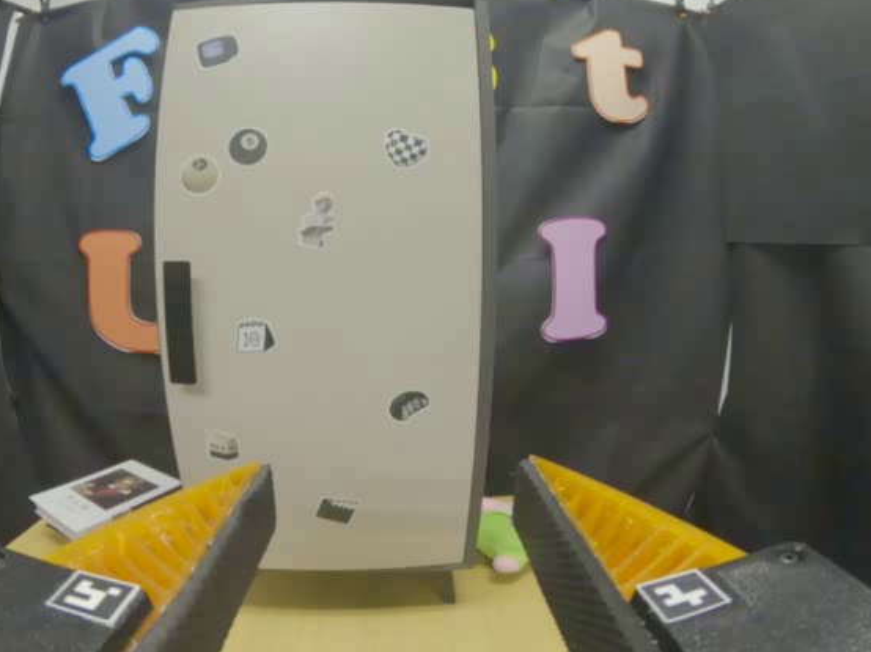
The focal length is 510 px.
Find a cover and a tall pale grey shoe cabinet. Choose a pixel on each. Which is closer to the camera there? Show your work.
Cover: at (104, 495), depth ~ 72.3 cm
Tall pale grey shoe cabinet: at (326, 282), depth ~ 54.6 cm
Compare the depths: 54.6 < 72.3
Closer: tall pale grey shoe cabinet
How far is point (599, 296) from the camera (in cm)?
108.3
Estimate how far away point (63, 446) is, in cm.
103.5
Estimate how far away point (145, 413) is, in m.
1.030
